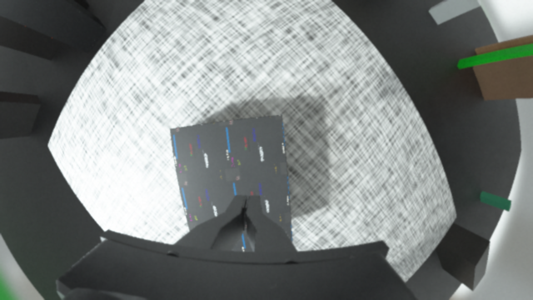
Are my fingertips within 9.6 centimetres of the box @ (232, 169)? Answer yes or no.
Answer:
No
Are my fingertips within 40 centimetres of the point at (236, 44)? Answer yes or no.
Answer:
Yes
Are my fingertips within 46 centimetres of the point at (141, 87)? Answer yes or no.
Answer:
Yes
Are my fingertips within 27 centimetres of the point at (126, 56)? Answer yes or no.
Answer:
No
